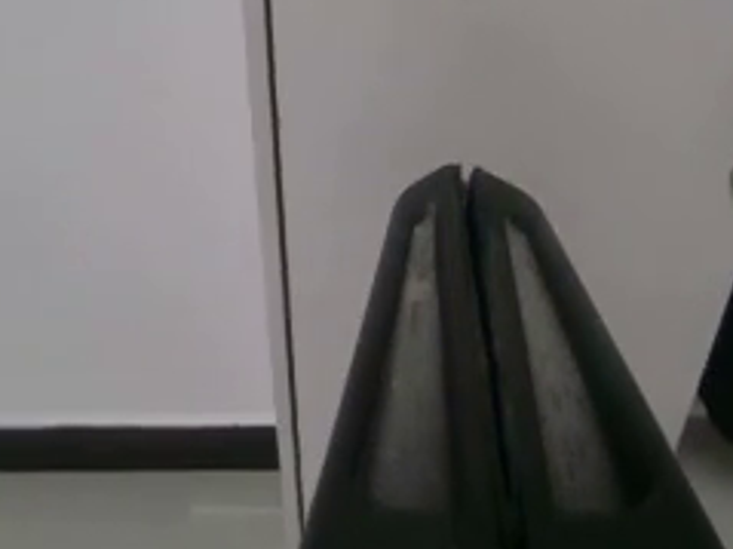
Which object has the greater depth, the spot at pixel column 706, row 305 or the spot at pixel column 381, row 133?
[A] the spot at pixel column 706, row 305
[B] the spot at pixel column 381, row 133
[A] the spot at pixel column 706, row 305
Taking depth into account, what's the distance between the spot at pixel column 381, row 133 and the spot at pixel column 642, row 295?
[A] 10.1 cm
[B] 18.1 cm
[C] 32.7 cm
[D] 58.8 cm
[B] 18.1 cm
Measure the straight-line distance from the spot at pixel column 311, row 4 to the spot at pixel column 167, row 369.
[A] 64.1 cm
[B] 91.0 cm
[A] 64.1 cm
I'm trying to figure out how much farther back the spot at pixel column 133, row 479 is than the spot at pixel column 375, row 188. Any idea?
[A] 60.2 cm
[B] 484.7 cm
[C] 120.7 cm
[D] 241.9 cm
[A] 60.2 cm
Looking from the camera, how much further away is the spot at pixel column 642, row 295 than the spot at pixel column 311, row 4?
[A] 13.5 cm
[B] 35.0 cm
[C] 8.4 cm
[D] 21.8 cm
[A] 13.5 cm
